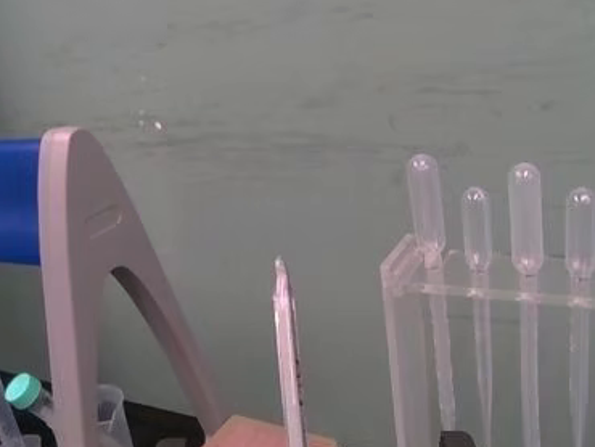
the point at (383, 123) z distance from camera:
64 cm.
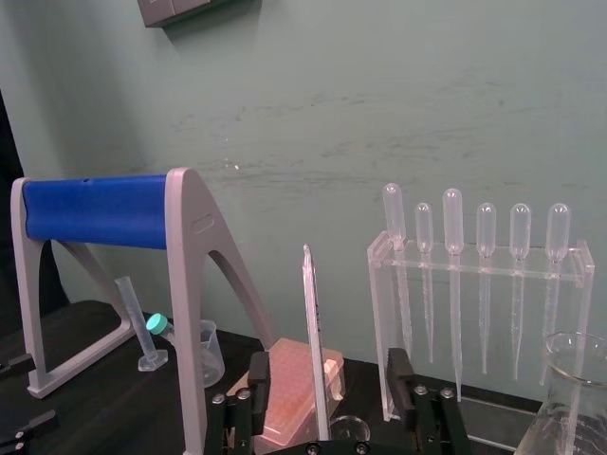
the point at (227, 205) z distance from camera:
83 cm.
